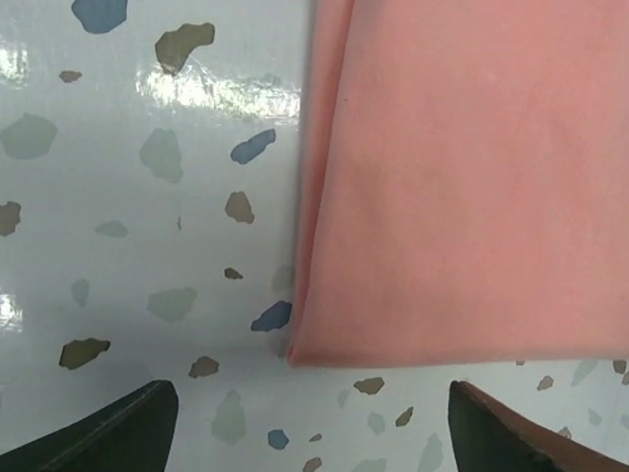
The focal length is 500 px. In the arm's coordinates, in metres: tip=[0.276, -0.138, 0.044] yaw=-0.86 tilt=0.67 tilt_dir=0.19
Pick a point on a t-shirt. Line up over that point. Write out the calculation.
T-shirt: at (509, 176)
Spot straight below the gripper: (276, 350)
Error right in the picture: about 0.093 m
Error up in the picture: about 0.062 m
Picture right, in the arm's axes = (cos(yaw), sin(yaw)) = (cos(-0.86), sin(-0.86)) = (0.652, -0.758)
Picture up, in the arm's axes = (-sin(yaw), cos(yaw)) = (0.758, 0.652)
Move = error right * picture right + error up * picture up = 0.093 * (0.652, -0.758) + 0.062 * (0.758, 0.652) = (0.108, -0.030) m
Target = tip + move = (0.276, -0.138) + (0.108, -0.030) = (0.384, -0.168) m
Length of the move = sqrt(0.108^2 + (-0.030)^2) = 0.112 m
Lined up already (within 0.02 m)? 0.112 >= 0.02, so no
